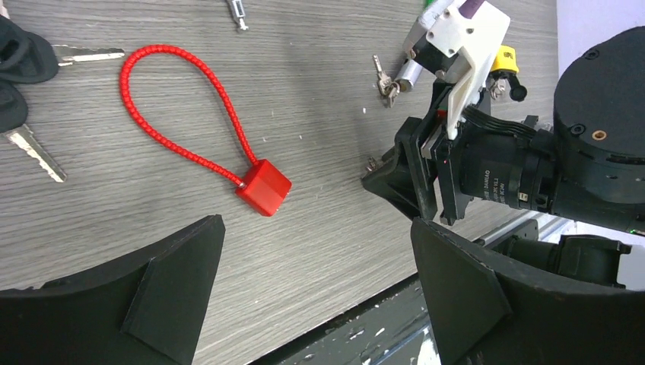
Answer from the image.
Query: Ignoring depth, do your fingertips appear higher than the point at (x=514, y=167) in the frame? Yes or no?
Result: no
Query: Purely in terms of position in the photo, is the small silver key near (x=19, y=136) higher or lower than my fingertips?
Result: higher
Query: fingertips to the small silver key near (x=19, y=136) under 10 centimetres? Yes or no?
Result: no
